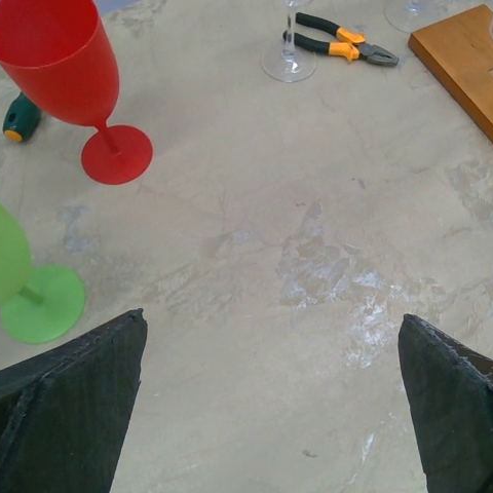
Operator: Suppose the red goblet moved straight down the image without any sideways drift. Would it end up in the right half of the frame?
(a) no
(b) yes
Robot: (a)
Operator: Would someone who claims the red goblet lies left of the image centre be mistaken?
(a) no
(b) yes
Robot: (a)
